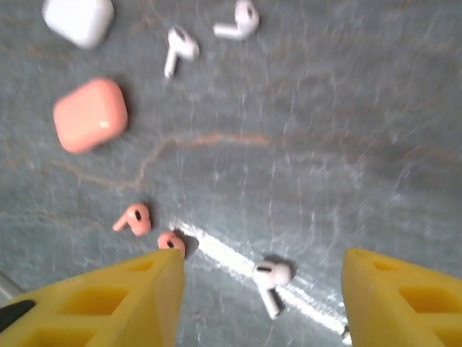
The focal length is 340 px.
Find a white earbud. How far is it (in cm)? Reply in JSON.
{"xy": [247, 18], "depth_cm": 21.2}
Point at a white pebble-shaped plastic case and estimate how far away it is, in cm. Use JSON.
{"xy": [77, 10], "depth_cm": 25.6}
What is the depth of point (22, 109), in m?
0.298
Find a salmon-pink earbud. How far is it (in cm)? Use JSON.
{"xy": [137, 214], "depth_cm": 23.3}
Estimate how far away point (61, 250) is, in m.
0.268
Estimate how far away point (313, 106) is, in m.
0.205
